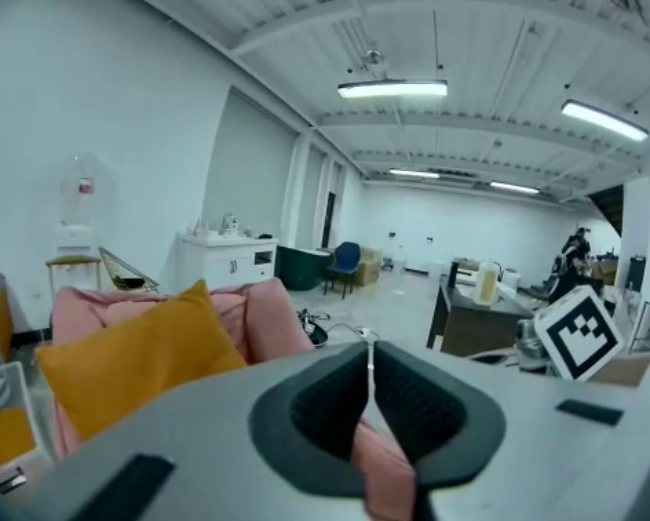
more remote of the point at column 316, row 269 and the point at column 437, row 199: The point at column 437, row 199.
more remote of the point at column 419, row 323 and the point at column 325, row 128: The point at column 325, row 128.
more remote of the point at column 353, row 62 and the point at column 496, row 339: The point at column 353, row 62.
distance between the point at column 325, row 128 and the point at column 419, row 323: 3.48m.
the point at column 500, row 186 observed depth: 3.35m.
